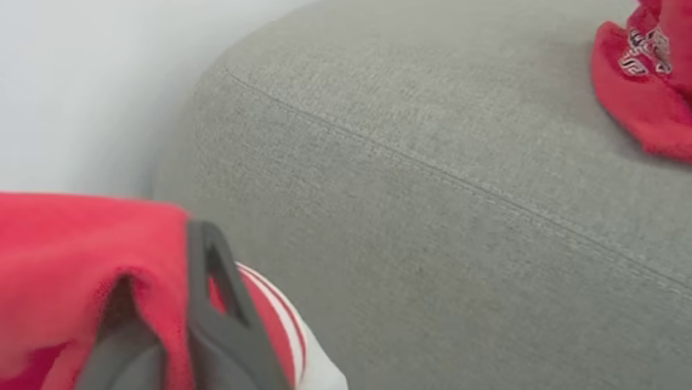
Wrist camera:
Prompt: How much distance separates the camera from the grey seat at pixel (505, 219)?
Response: Maybe 36.1 cm.

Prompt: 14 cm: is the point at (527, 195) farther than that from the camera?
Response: Yep.

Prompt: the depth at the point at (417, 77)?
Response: The camera is 41.4 cm from the point at (417, 77).

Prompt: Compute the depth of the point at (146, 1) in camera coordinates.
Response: 47.2 cm, roughly.

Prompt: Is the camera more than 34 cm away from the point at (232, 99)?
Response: Yep.

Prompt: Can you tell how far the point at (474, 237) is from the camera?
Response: The camera is 36.5 cm from the point at (474, 237).

